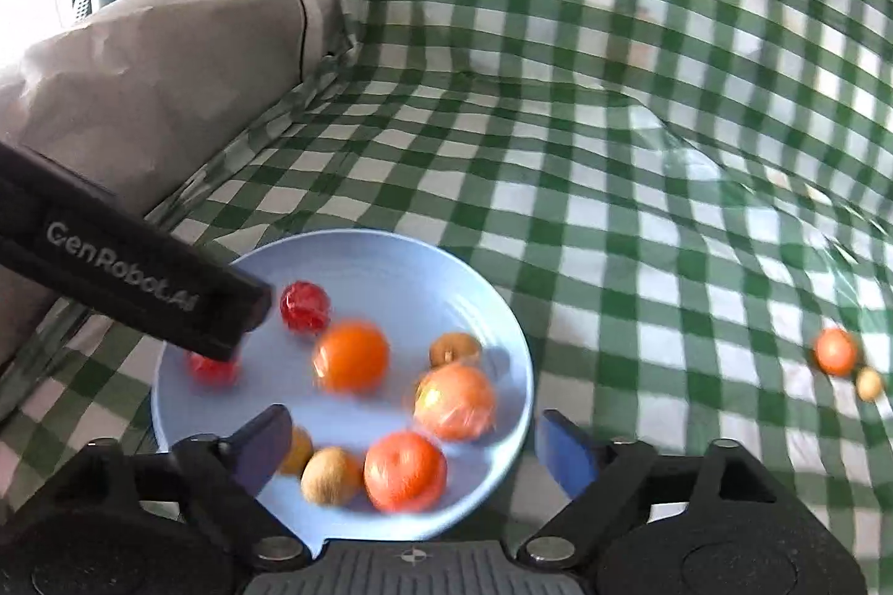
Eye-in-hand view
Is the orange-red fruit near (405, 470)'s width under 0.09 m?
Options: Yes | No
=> Yes
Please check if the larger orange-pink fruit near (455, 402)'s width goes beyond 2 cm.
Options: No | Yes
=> Yes
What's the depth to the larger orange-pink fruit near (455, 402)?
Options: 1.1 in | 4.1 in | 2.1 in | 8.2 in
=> 8.2 in
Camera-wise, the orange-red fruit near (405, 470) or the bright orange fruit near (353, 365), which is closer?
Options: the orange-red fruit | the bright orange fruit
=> the orange-red fruit
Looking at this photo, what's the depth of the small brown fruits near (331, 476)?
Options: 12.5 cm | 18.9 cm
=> 18.9 cm
